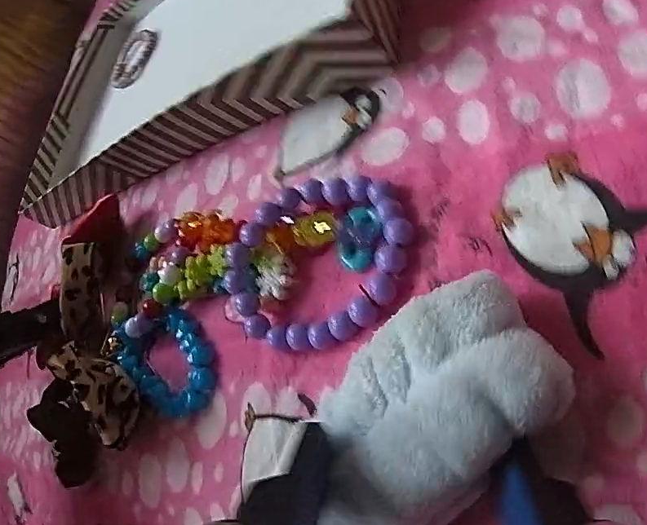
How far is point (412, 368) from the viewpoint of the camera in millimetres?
112

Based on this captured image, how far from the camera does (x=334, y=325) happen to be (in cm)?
15.9

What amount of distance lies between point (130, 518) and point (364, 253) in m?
0.17

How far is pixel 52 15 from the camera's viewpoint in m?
0.66

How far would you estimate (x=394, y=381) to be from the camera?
112 millimetres

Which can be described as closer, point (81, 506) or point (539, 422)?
point (539, 422)

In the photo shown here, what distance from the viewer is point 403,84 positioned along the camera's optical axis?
187mm

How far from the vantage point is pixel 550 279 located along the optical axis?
0.13 metres

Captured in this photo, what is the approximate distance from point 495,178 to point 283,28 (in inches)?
6.64

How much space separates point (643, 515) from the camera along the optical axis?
90 millimetres

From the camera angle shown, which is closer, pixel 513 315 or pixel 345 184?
pixel 513 315

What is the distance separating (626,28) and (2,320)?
0.30 metres

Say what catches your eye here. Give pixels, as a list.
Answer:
- pale blue fluffy band (445, 385)
- leopard-print bow (87, 351)

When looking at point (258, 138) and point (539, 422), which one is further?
point (258, 138)

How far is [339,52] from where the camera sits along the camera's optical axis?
18.1 centimetres

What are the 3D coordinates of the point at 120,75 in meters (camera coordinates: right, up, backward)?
(-0.183, 0.166, -0.399)

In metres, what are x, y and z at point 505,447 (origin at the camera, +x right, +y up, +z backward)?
(0.038, -0.040, -0.097)

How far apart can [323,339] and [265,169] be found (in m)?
0.09
